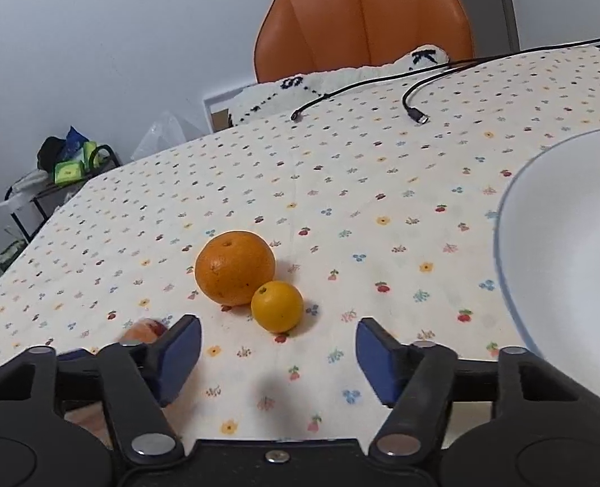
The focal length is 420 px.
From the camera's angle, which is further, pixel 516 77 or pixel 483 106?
pixel 516 77

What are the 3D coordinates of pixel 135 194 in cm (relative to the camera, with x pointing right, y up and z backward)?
(-17.9, 5.2, -43.1)

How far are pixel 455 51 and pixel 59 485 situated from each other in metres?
0.80

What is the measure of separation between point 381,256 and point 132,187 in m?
0.33

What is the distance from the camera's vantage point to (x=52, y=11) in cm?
141.2

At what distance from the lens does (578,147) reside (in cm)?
19.0

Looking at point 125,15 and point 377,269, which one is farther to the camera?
point 125,15

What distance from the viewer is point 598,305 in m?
0.15

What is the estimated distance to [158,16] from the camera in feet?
4.82

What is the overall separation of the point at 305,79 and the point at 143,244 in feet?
1.93

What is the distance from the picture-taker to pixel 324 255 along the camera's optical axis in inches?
9.69

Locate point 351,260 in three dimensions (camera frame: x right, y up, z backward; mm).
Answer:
(29, -10, -235)

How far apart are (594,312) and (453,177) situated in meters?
0.15

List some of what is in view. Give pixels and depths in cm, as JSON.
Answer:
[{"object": "white plate", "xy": [563, 257], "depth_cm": 16.9}]

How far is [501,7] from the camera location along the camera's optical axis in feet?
4.56

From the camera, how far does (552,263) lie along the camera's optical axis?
164 millimetres

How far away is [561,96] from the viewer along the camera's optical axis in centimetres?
31.8
